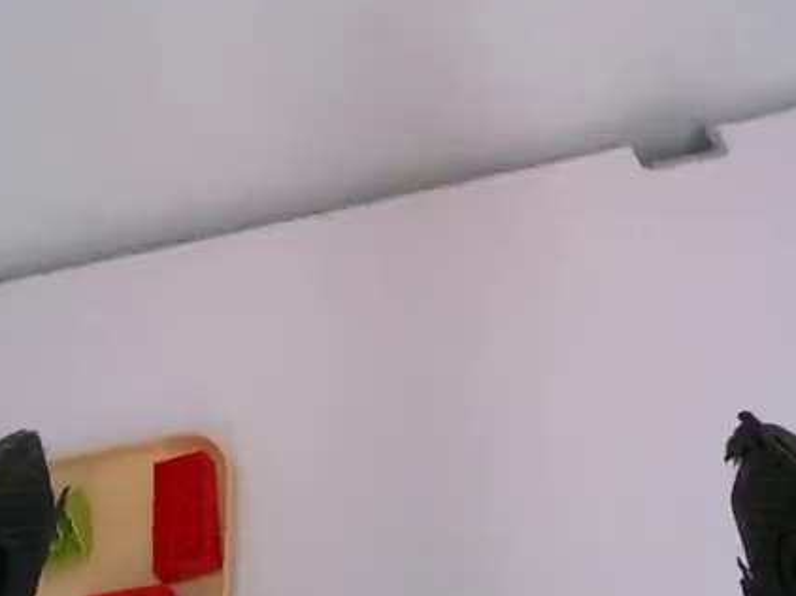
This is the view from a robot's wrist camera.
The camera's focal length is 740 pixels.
Input: how far sideways is the red rectangular block from the tool tip
Round it. Spell it out.
Output: Left by eleven centimetres
Input: What's the distance from my viewpoint to the red rectangular block? Round it. Spell it out.
Output: Forty-one centimetres
